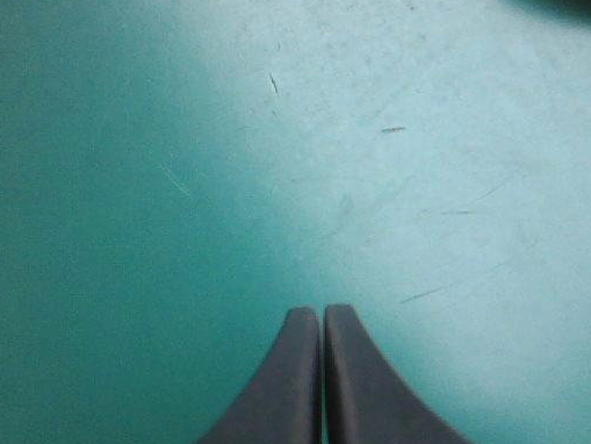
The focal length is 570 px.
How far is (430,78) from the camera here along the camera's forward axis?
21.5 cm

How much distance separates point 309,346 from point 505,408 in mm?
120

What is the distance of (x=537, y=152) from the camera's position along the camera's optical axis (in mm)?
204

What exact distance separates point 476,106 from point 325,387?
5.63 inches

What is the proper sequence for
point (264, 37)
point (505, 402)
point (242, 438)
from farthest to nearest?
point (264, 37) > point (505, 402) > point (242, 438)

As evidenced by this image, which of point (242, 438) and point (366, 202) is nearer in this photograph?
point (242, 438)

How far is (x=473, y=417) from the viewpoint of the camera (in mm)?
191

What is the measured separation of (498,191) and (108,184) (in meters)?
0.15

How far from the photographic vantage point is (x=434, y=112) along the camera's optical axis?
0.21 meters

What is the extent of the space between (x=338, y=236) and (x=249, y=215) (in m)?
0.03

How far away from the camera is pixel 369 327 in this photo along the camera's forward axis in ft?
0.66

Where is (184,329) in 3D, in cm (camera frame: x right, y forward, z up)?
(-4.0, 21.0, -3.8)

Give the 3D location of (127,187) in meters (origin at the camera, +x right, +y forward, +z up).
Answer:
(-0.064, 0.223, 0.013)

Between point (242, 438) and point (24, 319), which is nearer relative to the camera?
point (242, 438)

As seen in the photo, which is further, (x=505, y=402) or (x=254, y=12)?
(x=254, y=12)

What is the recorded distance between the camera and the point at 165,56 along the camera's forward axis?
23.1 cm

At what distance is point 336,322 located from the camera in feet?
0.35

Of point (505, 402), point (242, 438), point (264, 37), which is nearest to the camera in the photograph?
point (242, 438)

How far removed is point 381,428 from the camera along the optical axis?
0.244ft

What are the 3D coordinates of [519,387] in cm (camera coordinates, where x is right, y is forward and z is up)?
(7.4, 19.0, -5.4)

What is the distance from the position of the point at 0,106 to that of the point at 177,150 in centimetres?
7.7

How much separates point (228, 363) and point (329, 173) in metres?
0.08

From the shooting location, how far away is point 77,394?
211 mm
